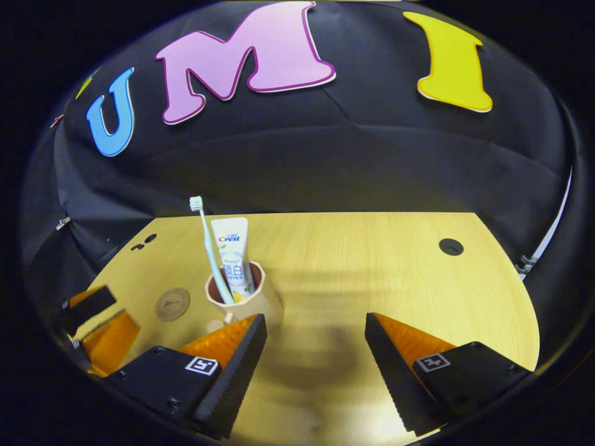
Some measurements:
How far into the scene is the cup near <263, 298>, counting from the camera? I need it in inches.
The depth is 8.3 inches.
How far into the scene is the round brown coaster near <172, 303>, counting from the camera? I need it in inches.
The depth is 12.1 inches.
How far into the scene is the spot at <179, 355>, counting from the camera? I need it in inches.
The depth is 2.6 inches.
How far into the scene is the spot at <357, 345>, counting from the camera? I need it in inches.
The depth is 7.9 inches.
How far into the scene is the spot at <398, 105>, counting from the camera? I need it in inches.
The depth is 10.1 inches.
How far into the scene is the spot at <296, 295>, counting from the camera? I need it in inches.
The depth is 11.6 inches.
